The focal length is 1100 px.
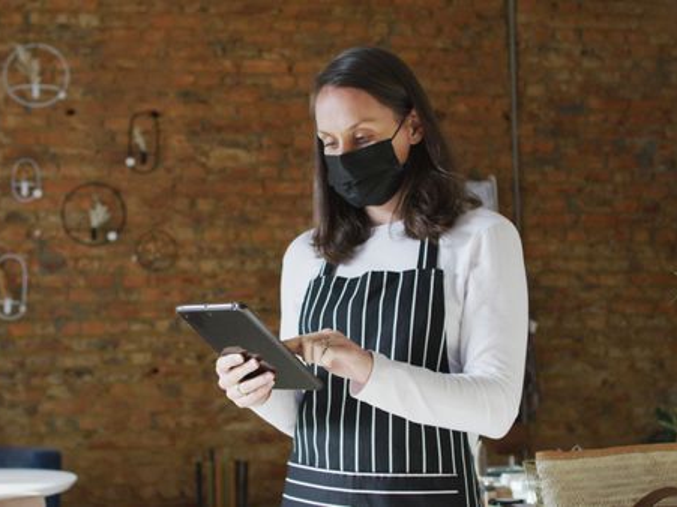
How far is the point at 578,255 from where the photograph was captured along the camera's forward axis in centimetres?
663

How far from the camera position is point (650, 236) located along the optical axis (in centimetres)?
671

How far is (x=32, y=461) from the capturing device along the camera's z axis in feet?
17.8

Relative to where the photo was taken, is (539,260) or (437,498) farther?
(539,260)

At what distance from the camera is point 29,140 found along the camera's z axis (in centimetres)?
629

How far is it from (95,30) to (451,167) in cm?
495

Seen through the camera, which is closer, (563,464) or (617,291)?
(563,464)

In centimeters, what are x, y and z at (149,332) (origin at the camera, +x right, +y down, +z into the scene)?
(-108, 45, 628)

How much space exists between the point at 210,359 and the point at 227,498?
2.56ft

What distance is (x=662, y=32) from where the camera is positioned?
270 inches

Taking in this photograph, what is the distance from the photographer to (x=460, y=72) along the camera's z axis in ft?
21.7

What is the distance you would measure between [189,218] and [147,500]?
1607 millimetres

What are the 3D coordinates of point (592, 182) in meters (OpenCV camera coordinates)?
(1.54, -0.43, 6.69)

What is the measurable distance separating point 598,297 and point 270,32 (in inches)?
99.1

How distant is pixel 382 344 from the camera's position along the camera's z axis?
1719 millimetres

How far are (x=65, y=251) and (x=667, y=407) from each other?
145 inches

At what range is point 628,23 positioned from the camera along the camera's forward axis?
22.4ft

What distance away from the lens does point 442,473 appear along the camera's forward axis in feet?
5.38

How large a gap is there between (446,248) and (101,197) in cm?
485

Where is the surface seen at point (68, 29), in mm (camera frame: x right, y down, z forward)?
(-1551, -1288, 6340)

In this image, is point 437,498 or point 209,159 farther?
point 209,159
